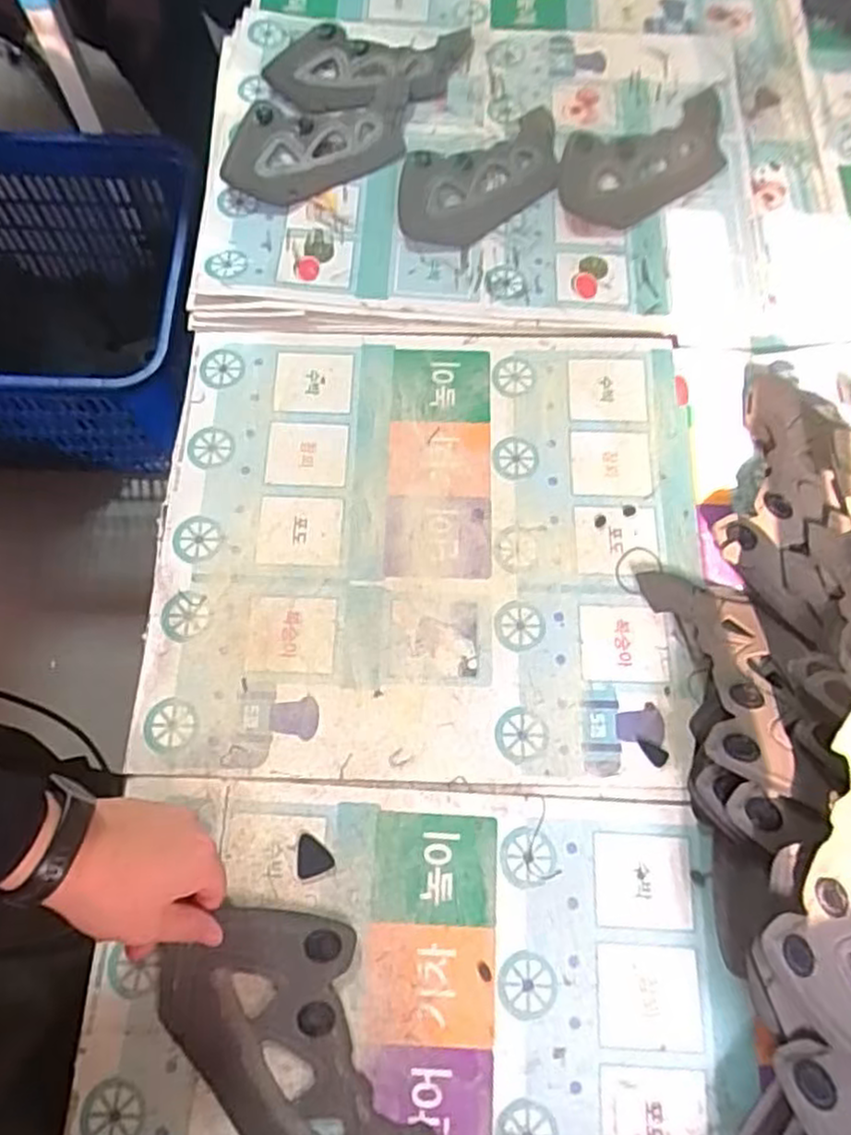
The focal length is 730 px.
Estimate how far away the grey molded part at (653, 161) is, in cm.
75.6
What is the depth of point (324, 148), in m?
0.73
